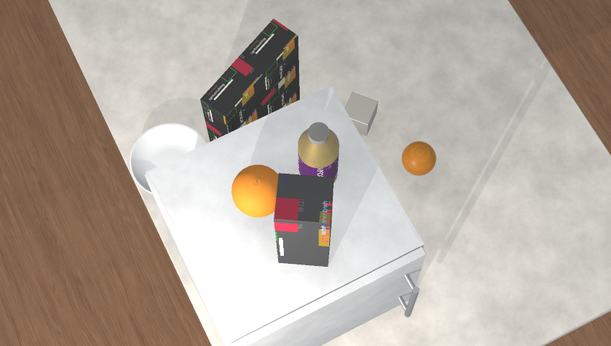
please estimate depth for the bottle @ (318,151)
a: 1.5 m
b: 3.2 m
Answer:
a
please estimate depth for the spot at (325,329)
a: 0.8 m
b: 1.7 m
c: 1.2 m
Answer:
b
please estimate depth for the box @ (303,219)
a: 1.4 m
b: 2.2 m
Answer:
a
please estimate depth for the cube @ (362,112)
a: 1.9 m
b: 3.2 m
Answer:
a
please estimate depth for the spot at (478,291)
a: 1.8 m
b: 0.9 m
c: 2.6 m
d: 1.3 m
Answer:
a
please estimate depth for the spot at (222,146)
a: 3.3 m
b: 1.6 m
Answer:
b
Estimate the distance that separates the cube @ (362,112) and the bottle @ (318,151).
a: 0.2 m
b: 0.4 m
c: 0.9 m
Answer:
b
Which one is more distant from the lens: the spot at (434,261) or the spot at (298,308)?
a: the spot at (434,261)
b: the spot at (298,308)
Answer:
a
